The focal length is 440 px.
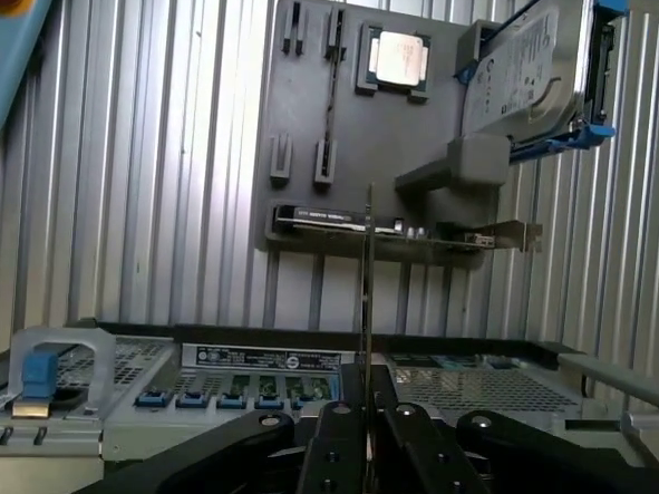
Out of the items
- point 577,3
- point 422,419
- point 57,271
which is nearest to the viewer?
point 422,419

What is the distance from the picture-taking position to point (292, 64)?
368 mm

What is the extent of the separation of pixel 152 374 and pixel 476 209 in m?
0.297

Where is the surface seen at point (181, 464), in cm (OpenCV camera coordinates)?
(-2.9, 4.2, 8.4)

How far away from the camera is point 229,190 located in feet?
1.233

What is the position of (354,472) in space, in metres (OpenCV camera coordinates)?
(0.005, 0.042, 0.080)

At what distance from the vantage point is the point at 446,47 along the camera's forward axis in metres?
0.388

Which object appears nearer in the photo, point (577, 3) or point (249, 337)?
point (577, 3)

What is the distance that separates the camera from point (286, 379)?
343mm

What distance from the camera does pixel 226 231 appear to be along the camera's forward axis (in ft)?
1.232

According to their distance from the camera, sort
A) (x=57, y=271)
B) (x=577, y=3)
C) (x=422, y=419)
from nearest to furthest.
(x=422, y=419) → (x=577, y=3) → (x=57, y=271)

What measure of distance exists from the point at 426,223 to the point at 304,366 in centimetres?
16.2

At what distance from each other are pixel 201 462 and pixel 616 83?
505mm

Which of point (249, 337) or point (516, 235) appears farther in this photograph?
point (249, 337)

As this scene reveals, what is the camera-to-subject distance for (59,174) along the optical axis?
1.163ft

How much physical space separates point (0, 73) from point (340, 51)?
25.1 centimetres

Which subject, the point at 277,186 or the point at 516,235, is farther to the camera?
the point at 277,186

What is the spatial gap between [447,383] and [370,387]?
0.197 m

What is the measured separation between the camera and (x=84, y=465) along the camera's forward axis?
20.4cm

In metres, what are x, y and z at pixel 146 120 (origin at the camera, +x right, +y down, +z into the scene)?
(-0.152, -0.105, 0.365)

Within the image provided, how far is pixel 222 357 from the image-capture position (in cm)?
35.9

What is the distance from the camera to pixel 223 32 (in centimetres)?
37.4

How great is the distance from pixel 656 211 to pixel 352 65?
1.109 ft
